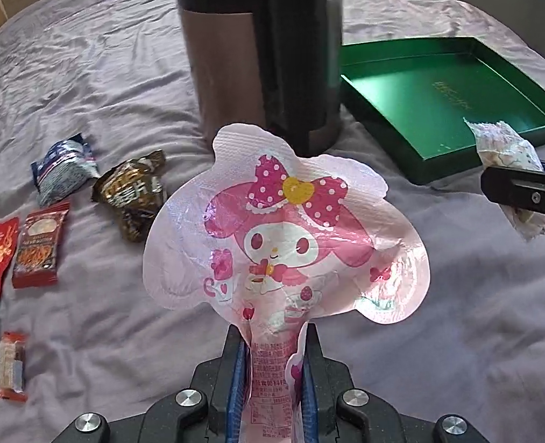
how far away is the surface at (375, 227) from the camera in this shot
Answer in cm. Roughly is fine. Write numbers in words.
eleven centimetres
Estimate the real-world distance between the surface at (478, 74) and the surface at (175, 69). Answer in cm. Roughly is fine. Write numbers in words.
forty-four centimetres
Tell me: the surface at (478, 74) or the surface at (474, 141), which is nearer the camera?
the surface at (474, 141)
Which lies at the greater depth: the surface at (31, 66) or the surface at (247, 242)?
the surface at (31, 66)
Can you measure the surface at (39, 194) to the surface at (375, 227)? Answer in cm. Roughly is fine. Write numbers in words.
thirty-four centimetres
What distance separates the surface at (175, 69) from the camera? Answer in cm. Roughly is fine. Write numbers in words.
forty-one centimetres
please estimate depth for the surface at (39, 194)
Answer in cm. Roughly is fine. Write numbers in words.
twenty-nine centimetres
